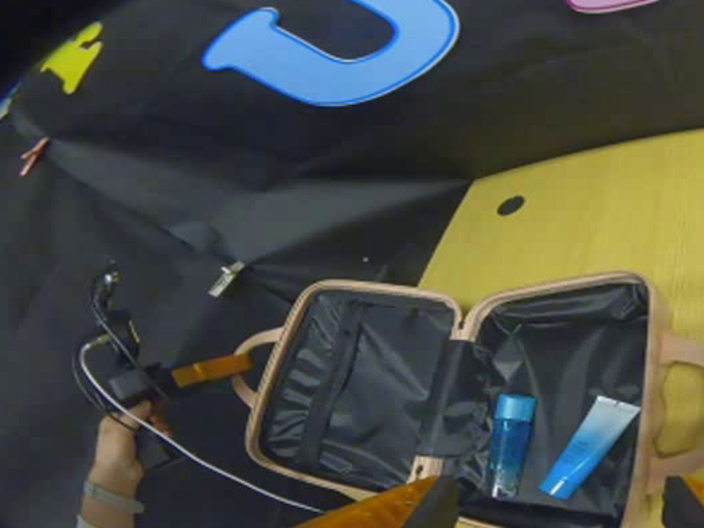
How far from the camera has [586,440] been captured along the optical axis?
290mm

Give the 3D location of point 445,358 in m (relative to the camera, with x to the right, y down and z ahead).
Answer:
(0.107, 0.122, 0.444)

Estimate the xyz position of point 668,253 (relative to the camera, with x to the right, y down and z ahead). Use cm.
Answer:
(34.4, -3.0, 35.6)

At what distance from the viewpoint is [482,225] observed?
0.702m

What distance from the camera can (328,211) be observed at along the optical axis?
762 mm

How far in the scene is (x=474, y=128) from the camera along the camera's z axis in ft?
2.198

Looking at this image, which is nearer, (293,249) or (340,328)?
(340,328)

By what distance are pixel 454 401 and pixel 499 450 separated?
79 millimetres

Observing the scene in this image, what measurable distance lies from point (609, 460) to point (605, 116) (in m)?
0.570

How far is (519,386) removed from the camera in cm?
40.8

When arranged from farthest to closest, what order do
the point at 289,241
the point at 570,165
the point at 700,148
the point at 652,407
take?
the point at 289,241
the point at 570,165
the point at 700,148
the point at 652,407

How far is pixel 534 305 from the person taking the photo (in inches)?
16.76

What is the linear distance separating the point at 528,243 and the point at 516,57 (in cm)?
34.4

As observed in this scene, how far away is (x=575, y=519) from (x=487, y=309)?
29.1 centimetres

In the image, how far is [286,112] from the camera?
2.048 feet

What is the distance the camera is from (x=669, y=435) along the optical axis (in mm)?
237

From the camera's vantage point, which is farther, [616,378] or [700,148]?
[700,148]

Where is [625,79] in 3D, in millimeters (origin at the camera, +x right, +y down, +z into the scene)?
(331, -335, 434)

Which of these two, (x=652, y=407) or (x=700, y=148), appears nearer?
(x=652, y=407)

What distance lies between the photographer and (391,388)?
0.522m

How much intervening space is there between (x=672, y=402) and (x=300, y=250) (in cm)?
69.2

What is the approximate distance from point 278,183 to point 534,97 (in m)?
0.448

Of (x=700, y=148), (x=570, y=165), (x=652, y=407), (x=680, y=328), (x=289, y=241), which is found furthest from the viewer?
(x=289, y=241)
